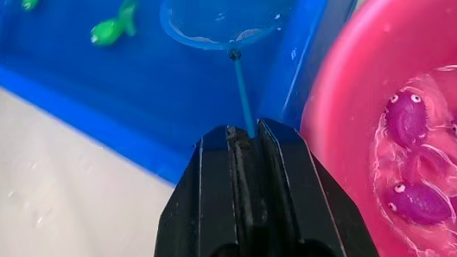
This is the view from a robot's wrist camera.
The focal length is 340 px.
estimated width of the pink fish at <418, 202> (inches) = 0.6
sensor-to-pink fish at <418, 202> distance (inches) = 5.2
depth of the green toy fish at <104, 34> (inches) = 8.8
